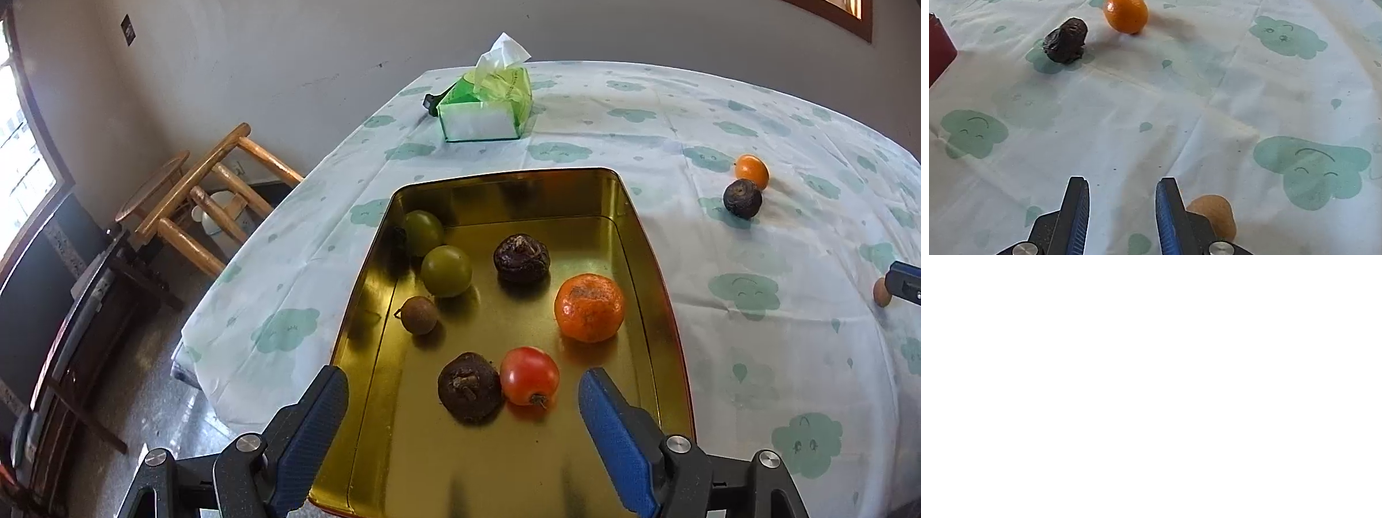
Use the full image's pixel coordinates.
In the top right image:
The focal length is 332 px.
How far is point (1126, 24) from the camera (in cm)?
26.0
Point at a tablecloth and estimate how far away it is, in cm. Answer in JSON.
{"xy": [1284, 72], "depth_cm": 21.0}
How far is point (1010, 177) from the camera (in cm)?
19.4
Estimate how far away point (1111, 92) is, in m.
0.228
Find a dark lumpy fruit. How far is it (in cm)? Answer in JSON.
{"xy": [1066, 47], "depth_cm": 24.6}
